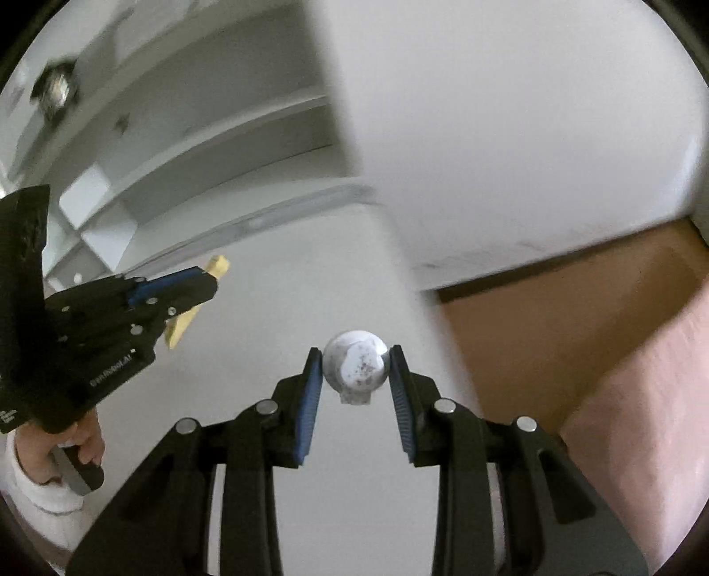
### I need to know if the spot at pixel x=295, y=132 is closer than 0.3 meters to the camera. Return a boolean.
False

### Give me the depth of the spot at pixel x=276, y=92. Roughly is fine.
Approx. 37 centimeters.

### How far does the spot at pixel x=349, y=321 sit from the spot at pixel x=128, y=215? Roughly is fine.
Approx. 60 centimeters.

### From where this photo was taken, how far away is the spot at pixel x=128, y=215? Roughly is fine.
Approx. 45 centimeters.

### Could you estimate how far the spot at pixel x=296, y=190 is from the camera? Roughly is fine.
Approx. 38 centimeters.

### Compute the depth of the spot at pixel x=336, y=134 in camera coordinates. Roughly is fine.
Approx. 45 centimeters.

